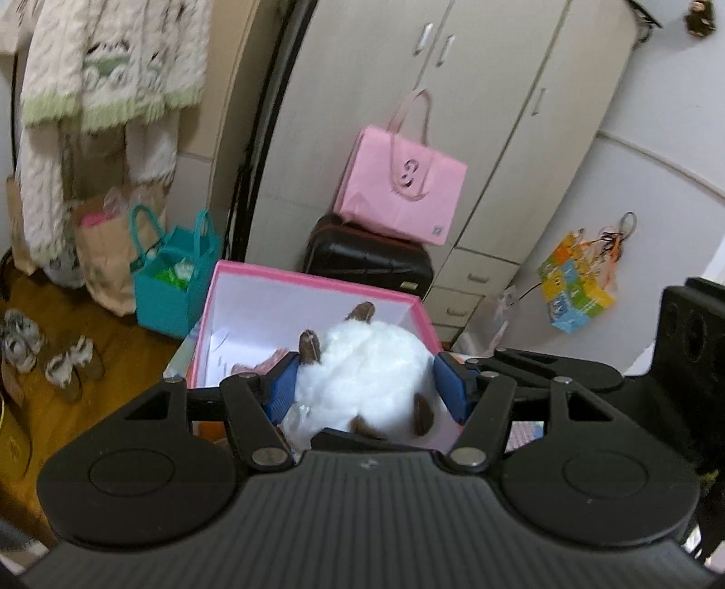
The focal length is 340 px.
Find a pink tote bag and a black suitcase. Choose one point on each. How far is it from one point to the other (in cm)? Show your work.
Pink tote bag: at (398, 189), depth: about 89.0 cm
Black suitcase: at (343, 252), depth: about 87.8 cm
Difference across the image: about 22.7 cm
Depth difference = 89.0 - 87.8 = 1.2 cm
Total distance = sqrt(difference across the image^2 + depth difference^2) = sqrt(22.7^2 + 1.2^2) = 22.7 cm
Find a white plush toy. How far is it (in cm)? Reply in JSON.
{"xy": [363, 379], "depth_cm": 13.6}
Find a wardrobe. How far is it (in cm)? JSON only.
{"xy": [522, 78], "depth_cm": 82.4}
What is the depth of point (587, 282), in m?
0.828
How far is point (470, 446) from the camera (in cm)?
6.2
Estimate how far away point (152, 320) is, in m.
0.828
